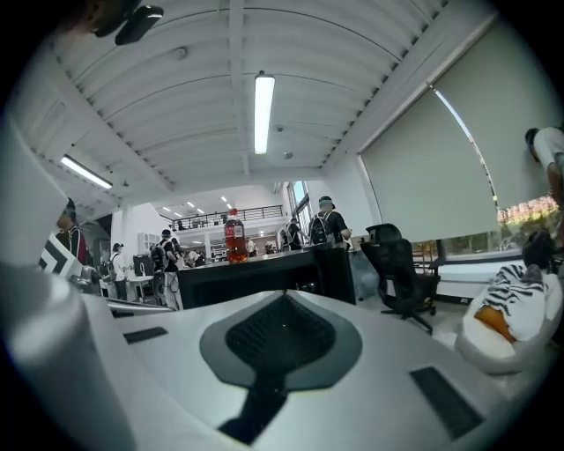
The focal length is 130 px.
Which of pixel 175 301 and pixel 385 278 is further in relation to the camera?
pixel 175 301

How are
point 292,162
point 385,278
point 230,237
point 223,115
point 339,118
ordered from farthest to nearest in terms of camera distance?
1. point 292,162
2. point 339,118
3. point 223,115
4. point 385,278
5. point 230,237

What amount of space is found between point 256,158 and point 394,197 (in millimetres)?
2567

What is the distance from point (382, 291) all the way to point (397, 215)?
4.334 feet

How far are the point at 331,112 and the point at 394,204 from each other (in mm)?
1739

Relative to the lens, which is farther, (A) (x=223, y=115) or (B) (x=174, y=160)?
(B) (x=174, y=160)

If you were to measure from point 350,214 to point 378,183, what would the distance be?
2.759 feet

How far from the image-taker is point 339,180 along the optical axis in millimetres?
2698

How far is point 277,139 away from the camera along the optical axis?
2090mm

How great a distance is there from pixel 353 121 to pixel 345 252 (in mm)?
2637

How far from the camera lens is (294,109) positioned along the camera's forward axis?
1.538 metres

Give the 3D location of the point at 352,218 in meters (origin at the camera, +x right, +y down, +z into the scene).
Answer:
(1.383, -0.136, 2.534)

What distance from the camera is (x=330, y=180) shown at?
2.984m

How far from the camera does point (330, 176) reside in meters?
2.945

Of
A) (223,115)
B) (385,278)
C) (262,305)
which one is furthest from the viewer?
(223,115)

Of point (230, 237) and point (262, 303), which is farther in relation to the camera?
point (230, 237)

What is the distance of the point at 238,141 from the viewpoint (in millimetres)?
1923

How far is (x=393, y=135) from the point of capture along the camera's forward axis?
1440 mm

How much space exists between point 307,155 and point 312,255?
2866mm

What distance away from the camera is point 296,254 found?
32.7 centimetres

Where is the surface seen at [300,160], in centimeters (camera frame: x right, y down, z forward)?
(36.2, -145.6, 283.8)

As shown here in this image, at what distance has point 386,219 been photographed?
1892mm

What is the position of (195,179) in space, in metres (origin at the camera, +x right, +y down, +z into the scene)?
(-2.013, -1.031, 2.597)
